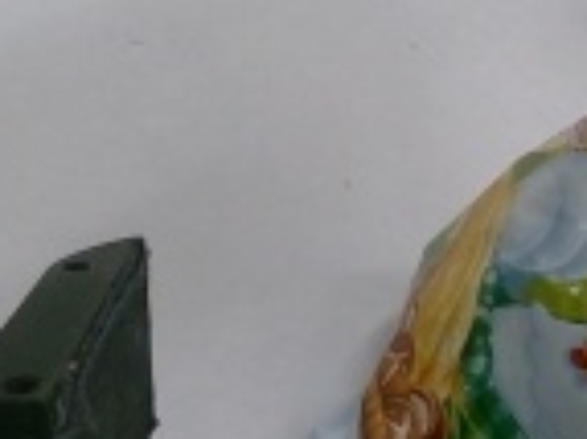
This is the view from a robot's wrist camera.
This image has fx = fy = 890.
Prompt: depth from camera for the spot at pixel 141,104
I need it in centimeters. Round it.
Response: 23

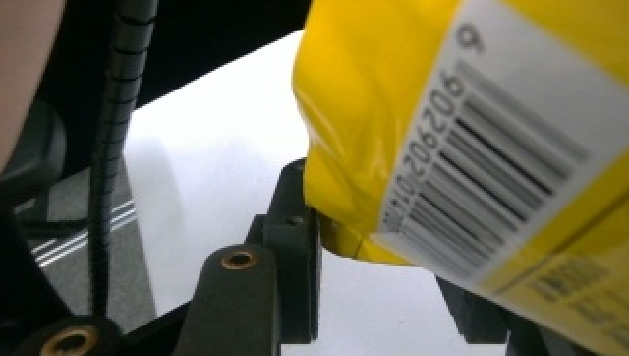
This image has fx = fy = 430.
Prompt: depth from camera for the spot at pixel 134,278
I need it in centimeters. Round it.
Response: 112

